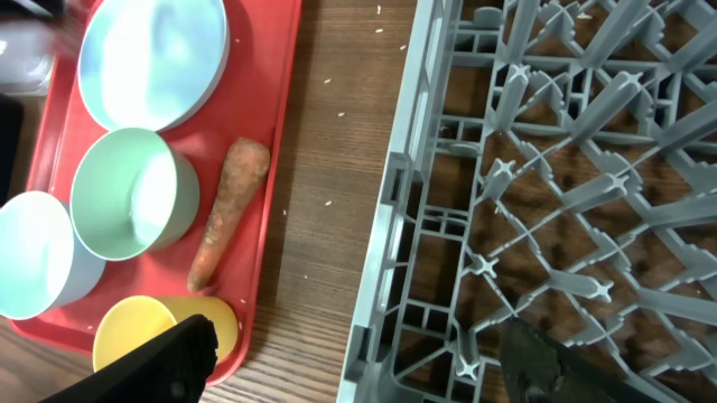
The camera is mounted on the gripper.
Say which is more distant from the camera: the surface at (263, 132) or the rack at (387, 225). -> the surface at (263, 132)
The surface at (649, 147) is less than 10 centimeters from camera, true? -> no
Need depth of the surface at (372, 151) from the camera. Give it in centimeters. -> 30.9 centimeters
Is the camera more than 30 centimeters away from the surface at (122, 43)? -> yes
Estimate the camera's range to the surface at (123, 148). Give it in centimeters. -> 34.4 centimeters
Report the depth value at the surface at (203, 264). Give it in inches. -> 12.4 inches
